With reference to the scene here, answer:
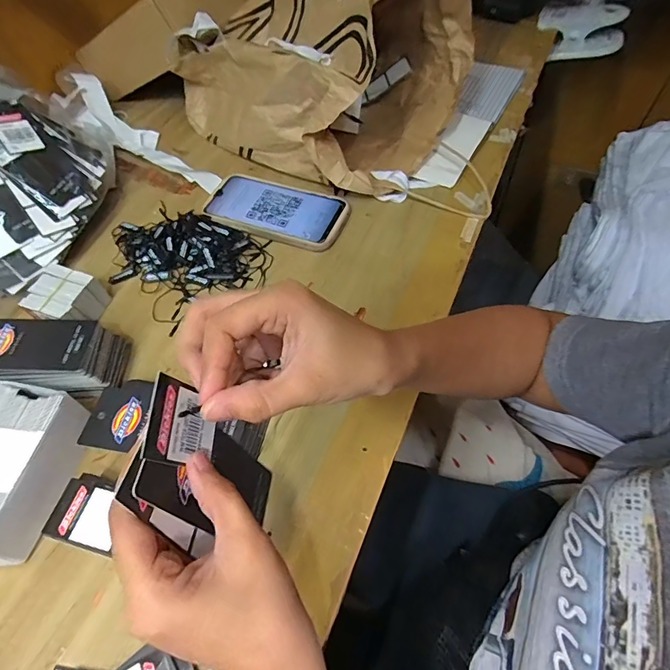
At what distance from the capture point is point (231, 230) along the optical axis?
47.0 cm

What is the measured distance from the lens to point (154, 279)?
17.38 inches

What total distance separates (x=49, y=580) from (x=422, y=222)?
1.491 feet

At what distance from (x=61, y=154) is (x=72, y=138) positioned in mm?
53

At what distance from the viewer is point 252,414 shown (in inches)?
7.62

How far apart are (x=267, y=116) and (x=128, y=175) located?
0.209m

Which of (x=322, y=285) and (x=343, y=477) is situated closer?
(x=343, y=477)

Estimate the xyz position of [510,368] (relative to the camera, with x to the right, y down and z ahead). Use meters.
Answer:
(0.126, 0.024, 0.313)

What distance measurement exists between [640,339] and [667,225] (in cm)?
46.3

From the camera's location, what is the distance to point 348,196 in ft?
1.629

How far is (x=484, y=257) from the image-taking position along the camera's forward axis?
1.057 meters

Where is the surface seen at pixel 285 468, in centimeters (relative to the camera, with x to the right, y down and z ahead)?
(-3.9, 10.4, 33.4)

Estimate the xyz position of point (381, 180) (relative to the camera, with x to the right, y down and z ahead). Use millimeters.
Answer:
(53, -181, 499)

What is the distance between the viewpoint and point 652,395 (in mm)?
258

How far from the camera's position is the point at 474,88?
0.597 metres

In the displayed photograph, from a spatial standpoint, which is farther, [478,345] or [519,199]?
[519,199]

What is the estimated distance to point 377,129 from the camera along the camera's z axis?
0.557 metres

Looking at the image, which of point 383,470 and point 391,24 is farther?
point 391,24

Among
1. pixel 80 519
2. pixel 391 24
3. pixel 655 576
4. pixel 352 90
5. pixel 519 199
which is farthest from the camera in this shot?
pixel 519 199

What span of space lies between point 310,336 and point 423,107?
0.463 metres

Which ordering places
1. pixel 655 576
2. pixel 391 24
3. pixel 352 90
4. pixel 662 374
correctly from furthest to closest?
pixel 391 24
pixel 352 90
pixel 662 374
pixel 655 576

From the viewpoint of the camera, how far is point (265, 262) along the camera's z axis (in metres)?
0.451

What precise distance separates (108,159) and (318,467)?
437 millimetres
